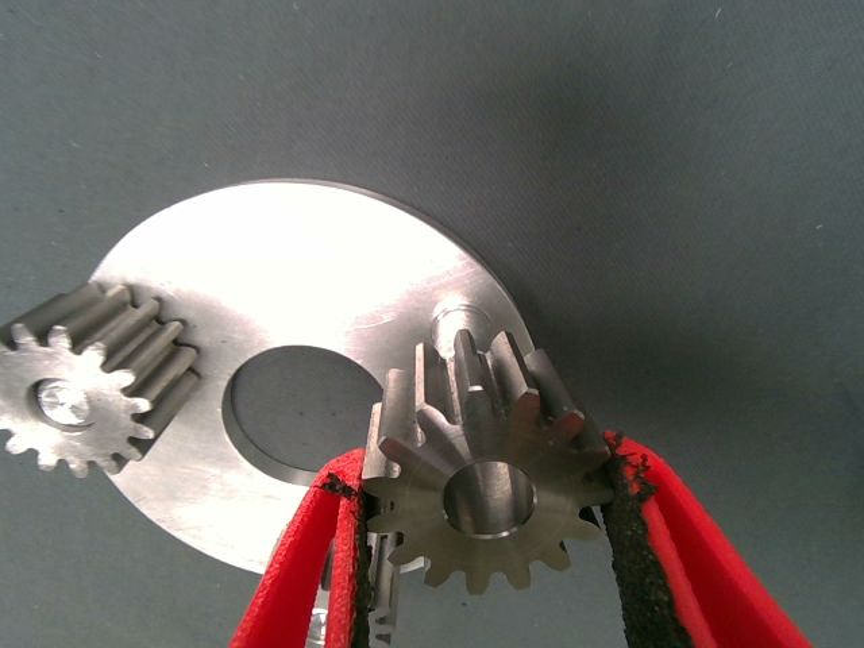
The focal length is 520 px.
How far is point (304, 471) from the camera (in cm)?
16.6
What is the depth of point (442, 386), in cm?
8.8
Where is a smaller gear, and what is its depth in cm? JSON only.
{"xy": [97, 374], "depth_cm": 11.2}
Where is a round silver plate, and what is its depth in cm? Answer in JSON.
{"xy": [274, 263], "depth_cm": 12.8}
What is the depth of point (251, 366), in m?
0.149
